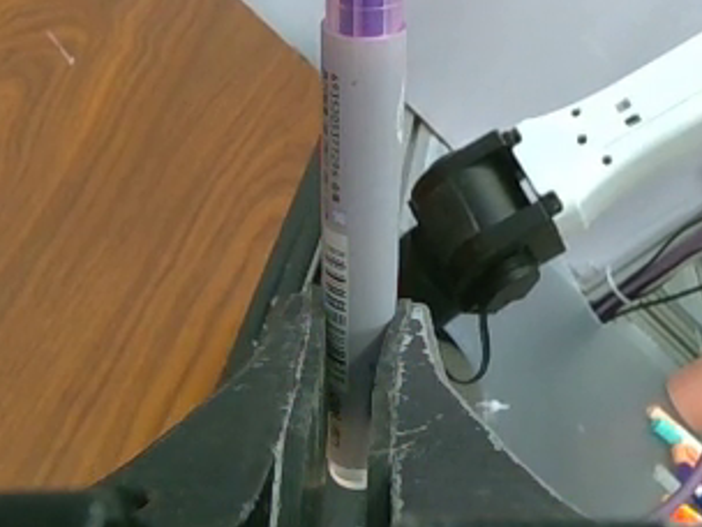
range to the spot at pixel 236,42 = 689 mm.
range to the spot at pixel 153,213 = 512 mm.
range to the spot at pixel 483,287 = 516 mm.
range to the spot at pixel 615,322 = 889 mm.
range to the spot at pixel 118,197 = 499 mm.
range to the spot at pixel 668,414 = 851 mm.
